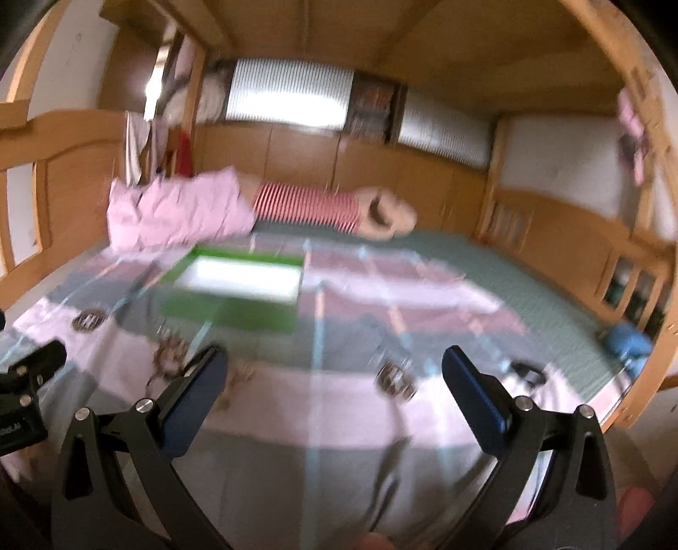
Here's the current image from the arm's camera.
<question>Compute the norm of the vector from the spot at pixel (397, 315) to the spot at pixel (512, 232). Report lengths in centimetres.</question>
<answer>126</answer>
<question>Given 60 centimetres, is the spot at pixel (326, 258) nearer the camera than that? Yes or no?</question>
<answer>No</answer>
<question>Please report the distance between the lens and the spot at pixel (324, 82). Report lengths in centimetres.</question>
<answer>121</answer>
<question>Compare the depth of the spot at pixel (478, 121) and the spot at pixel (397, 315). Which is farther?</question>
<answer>spot at pixel (478, 121)</answer>
